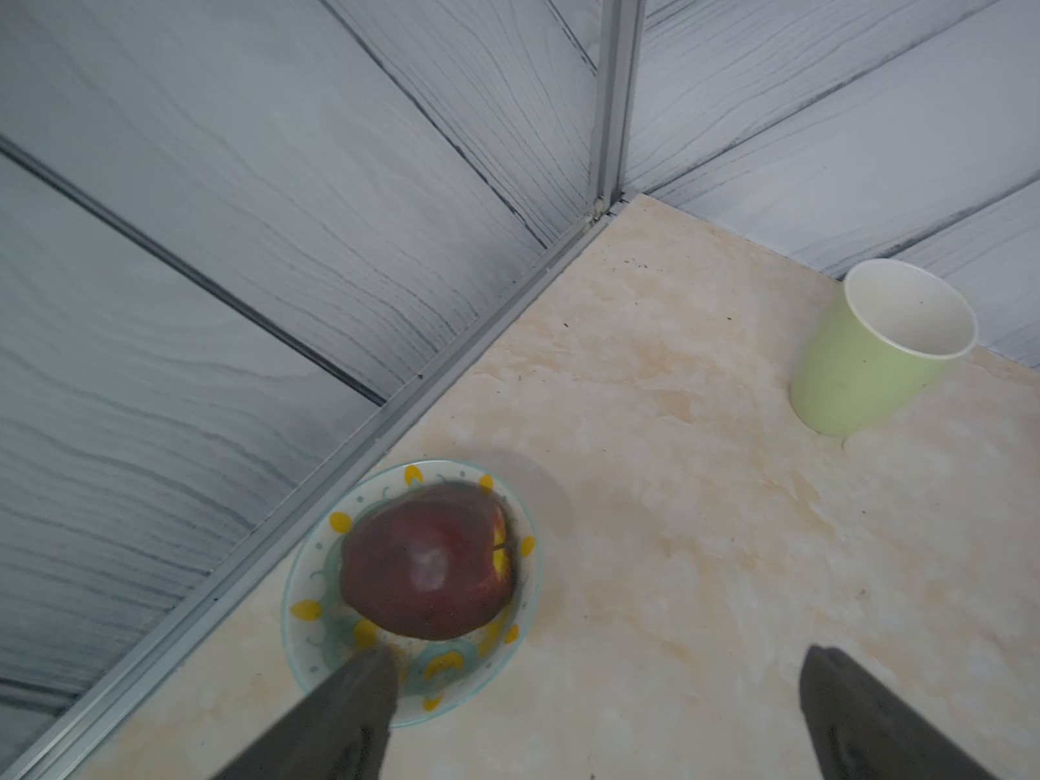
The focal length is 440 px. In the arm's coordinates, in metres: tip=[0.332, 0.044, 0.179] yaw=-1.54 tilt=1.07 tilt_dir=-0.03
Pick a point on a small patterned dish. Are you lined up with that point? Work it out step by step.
Small patterned dish: pixel (312, 648)
Spot straight below the gripper: (549, 696)
Error right in the picture: about -0.110 m
Error up in the picture: about 0.014 m
Picture right, in the arm's axes = (cos(yaw), sin(yaw)) = (cos(-1.54), sin(-1.54)) = (0.031, -1.000)
Picture up, in the arm's axes = (-sin(yaw), cos(yaw)) = (1.000, 0.031)
Move = error right * picture right + error up * picture up = -0.110 * (0.031, -1.000) + 0.014 * (1.000, 0.031) = (0.011, 0.110) m
Target = tip + move = (0.332, 0.044) + (0.011, 0.110) = (0.343, 0.154) m
Length of the move = sqrt(0.011^2 + 0.110^2) = 0.111 m
Lined up (within 0.02 m)? 0.111 >= 0.02, so no
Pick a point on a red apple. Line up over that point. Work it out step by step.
Red apple: pixel (425, 561)
Spot straight below the gripper: (549, 696)
Error right in the picture: about -0.060 m
Error up in the picture: about 0.044 m
Picture right, in the arm's axes = (cos(yaw), sin(yaw)) = (cos(-1.54), sin(-1.54)) = (0.031, -1.000)
Picture up, in the arm's axes = (-sin(yaw), cos(yaw)) = (1.000, 0.031)
Move = error right * picture right + error up * picture up = -0.060 * (0.031, -1.000) + 0.044 * (1.000, 0.031) = (0.042, 0.061) m
Target = tip + move = (0.332, 0.044) + (0.042, 0.061) = (0.374, 0.105) m
Length of the move = sqrt(0.042^2 + 0.061^2) = 0.074 m
Lined up before moving (within 0.02 m)? 0.074 >= 0.02, so no
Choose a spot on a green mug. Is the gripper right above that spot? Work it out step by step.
Green mug: pixel (873, 351)
Spot straight below the gripper: (549, 696)
Error right in the picture: about 0.176 m
Error up in the picture: about 0.155 m
Picture right, in the arm's axes = (cos(yaw), sin(yaw)) = (cos(-1.54), sin(-1.54)) = (0.031, -1.000)
Picture up, in the arm's axes = (-sin(yaw), cos(yaw)) = (1.000, 0.031)
Move = error right * picture right + error up * picture up = 0.176 * (0.031, -1.000) + 0.155 * (1.000, 0.031) = (0.160, -0.171) m
Target = tip + move = (0.332, 0.044) + (0.160, -0.171) = (0.492, -0.127) m
Length of the move = sqrt(0.160^2 + (-0.171)^2) = 0.234 m
Lined up (within 0.02 m)? 0.234 >= 0.02, so no
